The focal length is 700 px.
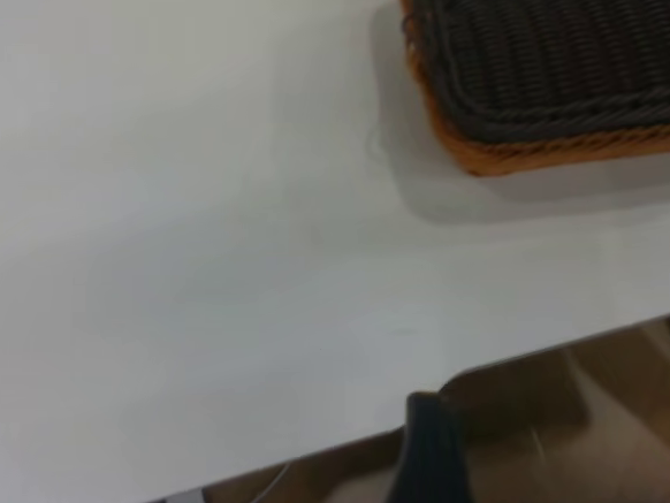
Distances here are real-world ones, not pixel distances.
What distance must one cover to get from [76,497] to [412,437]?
0.404 metres

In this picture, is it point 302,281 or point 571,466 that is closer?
point 302,281

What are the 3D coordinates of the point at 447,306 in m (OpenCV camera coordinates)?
(0.079, 0.039, 0.495)

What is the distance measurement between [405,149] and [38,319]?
29.0 cm

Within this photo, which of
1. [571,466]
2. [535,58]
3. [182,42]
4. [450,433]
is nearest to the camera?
[450,433]

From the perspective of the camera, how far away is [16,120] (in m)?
0.538

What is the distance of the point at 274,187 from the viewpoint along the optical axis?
0.526 metres

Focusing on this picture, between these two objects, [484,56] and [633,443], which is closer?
[484,56]

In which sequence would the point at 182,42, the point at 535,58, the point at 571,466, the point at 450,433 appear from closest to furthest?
the point at 450,433, the point at 535,58, the point at 182,42, the point at 571,466

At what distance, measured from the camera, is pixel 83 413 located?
46.6 cm

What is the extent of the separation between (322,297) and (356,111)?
153 millimetres

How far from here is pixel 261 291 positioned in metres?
0.497

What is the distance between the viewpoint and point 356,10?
22.79 inches

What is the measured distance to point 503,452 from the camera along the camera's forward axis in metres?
0.943

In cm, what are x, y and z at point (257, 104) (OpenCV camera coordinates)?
(-6.0, -11.4, 54.8)

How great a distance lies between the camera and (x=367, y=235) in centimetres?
51.4

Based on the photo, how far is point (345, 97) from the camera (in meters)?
0.553

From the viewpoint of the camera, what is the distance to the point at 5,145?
1.740 feet

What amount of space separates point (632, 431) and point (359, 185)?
2.099 ft

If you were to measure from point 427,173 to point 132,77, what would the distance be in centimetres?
23.9

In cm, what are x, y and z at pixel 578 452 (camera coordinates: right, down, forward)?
(32.5, 27.0, 94.3)

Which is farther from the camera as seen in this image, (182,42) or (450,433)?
(182,42)

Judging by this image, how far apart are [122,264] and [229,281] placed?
0.077 m
